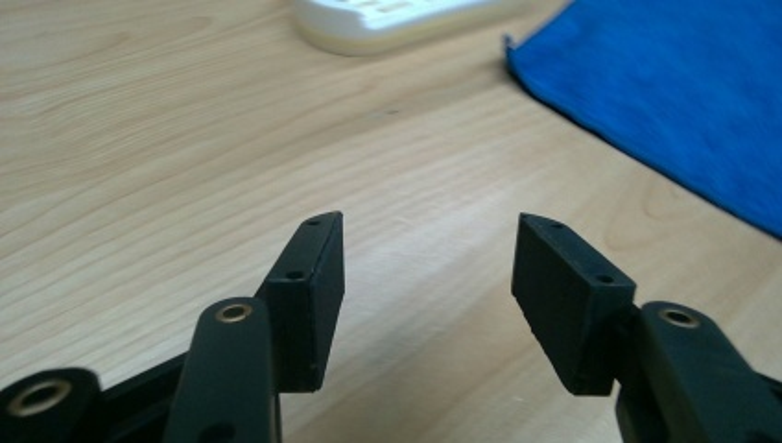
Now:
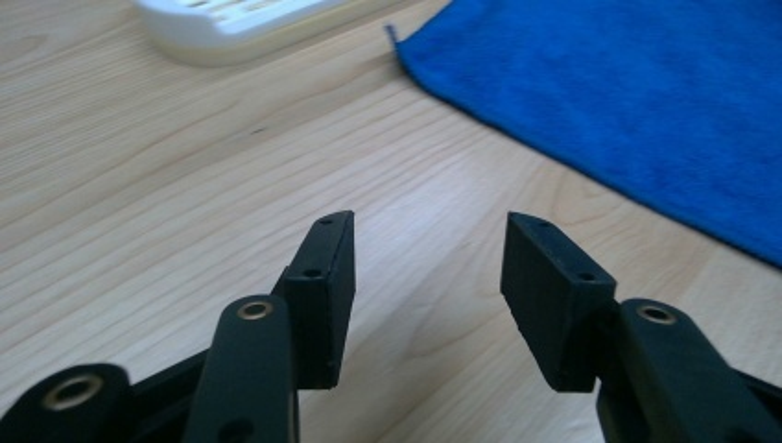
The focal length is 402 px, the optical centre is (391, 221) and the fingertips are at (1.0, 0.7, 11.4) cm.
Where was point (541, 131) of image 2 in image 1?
[634, 139]
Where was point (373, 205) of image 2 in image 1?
[479, 191]
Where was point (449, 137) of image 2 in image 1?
[553, 136]
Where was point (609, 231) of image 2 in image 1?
[693, 232]
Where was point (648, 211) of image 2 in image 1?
[728, 216]
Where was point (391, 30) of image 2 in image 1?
[506, 38]
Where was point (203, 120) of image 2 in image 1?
[345, 98]
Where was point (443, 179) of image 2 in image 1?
[549, 170]
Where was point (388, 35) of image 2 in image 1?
[501, 43]
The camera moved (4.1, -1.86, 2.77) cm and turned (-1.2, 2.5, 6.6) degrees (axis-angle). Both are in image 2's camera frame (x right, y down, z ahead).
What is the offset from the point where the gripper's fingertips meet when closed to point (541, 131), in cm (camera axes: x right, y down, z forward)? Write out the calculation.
In image 1: (634, 139)
Lens distortion: small
Corrected for the turn = (634, 139) rotated by (1.2, -2.5, -6.6) degrees = (601, 106)
Shift in x = 601 − 541 = 60 px
Pixels from centre = 601 − 391 = 210 px
Depth = (focal length × move right − pixels from centre × move ahead) / shift = (402 × 4.1 − 210 × 2.77) / 60 = (1648.2 − 581.7) / 60 = 1066.5 / 60 = 17.8 cm
Right of the camera = (x − centre x) × depth / focal length = (541 − 391) × 17.8 / 402 = 6.6 cm
Down from the camera = (y − centre y) × depth / focal length = (131 − 221) × 17.8 / 402 = -4.0 cm
From the fingertips = (right, down, depth) − fingertips = (6.6, -4.0, 17.8) − (1.0, 0.7, 11.4) = (5.6, -4.7, 6.4) cm
Would closing now pinch that exact spot? no
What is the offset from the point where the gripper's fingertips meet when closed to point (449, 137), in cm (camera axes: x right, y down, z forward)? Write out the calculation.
In image 1: (553, 136)
Lens distortion: small
Corrected for the turn = (553, 136) rotated by (1.2, -2.5, -6.6) degrees = (523, 112)
Shift in x = 523 − 449 = 74 px
Pixels from centre = 523 − 391 = 132 px
Depth = (focal length × move right − pixels from centre × move ahead) / shift = (402 × 4.1 − 132 × 2.77) / 74 = (1648.2 − 365.64) / 74 = 1282.56 / 74 = 17.3 cm
Right of the camera = (x − centre x) × depth / focal length = (449 − 391) × 17.3 / 402 = 2.5 cm
Down from the camera = (y − centre y) × depth / focal length = (137 − 221) × 17.3 / 402 = -3.6 cm
From the fingertips = (right, down, depth) − fingertips = (2.5, -3.6, 17.3) − (1.0, 0.7, 11.4) = (1.5, -4.3, 5.9) cm
Would closing now pinch that exact spot? no
